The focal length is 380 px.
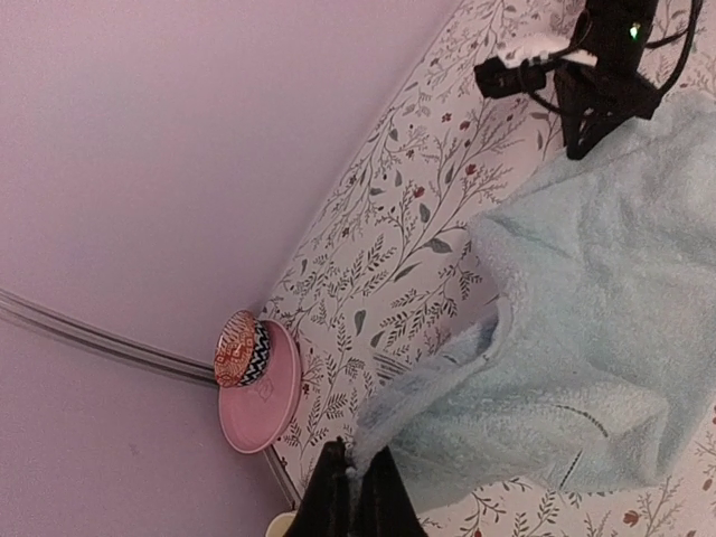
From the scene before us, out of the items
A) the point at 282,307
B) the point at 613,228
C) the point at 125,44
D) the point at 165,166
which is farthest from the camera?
the point at 282,307

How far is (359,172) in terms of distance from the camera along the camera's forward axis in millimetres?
570

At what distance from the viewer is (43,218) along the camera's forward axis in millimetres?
408

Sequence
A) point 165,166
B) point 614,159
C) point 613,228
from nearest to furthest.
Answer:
point 613,228 → point 614,159 → point 165,166

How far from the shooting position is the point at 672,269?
0.214m

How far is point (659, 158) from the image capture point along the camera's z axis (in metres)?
0.244

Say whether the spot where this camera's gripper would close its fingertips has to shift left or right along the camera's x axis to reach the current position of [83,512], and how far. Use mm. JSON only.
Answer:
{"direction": "left", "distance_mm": 277}

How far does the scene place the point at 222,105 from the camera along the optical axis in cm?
48.2

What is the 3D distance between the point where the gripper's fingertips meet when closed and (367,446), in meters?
0.011

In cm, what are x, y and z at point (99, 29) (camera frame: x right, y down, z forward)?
(-32.9, -30.0, 35.1)

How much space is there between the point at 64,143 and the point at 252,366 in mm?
398

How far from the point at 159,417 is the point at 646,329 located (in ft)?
1.905

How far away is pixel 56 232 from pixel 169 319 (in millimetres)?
231

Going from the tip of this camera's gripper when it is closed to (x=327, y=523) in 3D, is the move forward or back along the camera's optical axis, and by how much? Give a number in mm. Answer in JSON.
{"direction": "back", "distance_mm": 36}

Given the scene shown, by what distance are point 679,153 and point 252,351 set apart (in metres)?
0.524

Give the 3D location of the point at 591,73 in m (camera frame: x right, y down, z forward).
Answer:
(0.179, -0.144, 0.226)

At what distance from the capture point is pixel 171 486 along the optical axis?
0.380 metres

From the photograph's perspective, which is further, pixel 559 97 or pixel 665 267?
pixel 559 97

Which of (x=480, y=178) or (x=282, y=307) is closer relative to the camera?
(x=480, y=178)

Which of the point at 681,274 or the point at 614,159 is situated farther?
the point at 614,159

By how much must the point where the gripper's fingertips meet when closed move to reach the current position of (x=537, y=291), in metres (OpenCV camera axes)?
(0.134, -0.031, 0.166)

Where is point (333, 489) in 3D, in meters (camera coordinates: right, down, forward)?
(-0.004, 0.046, 0.068)

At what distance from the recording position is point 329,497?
0.066 metres

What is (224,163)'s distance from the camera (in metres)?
0.519

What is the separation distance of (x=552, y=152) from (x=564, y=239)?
123 mm

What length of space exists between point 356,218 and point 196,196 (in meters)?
0.235

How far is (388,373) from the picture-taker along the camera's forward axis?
392 millimetres
